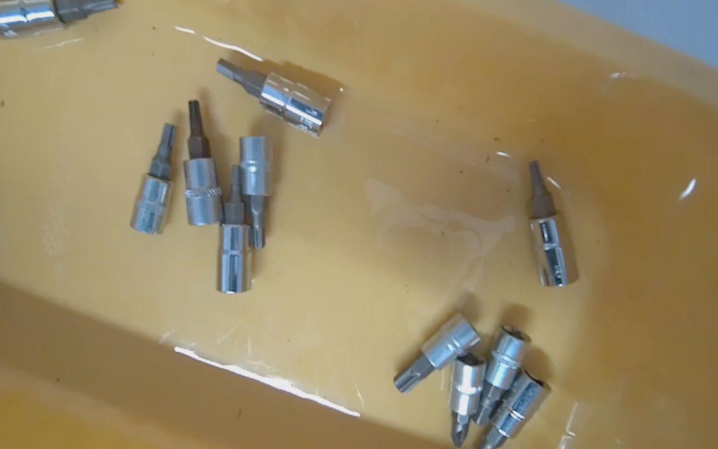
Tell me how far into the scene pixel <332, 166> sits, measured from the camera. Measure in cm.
The distance between the lens and pixel <332, 166> is 14.9 centimetres.
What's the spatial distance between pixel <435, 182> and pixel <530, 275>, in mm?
A straight line from pixel <435, 182> to pixel <530, 275> would be 46 millimetres long.
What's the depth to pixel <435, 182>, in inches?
Along the camera's viewing axis, pixel <435, 182> is 6.1 inches out.
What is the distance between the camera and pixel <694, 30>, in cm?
The distance between the lens and pixel <694, 30> is 16.1 centimetres.
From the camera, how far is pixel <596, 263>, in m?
Pixel <596, 263> is at a depth of 0.165 metres.
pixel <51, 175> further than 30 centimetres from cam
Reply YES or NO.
NO
